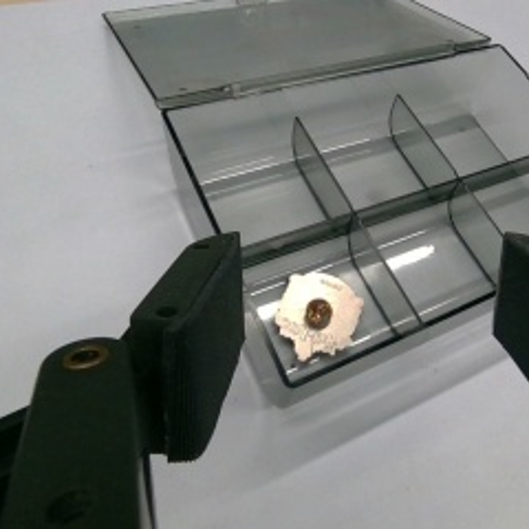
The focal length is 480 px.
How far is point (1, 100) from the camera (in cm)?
23.1
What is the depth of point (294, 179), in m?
0.24
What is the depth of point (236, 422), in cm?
17.9
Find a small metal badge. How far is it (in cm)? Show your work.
Position in the image: (318, 311)
Opposite edges: (281, 306), (354, 331)
Apparent size = sqrt((354 - 281)^2 + (331 - 306)^2) = 77 px
True size ≈ 3.2 cm
Distance from the camera = focal length * true size / apparent size = 480 * 3.2 / 77 = 19.9 cm
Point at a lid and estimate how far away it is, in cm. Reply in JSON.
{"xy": [225, 49], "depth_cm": 25.5}
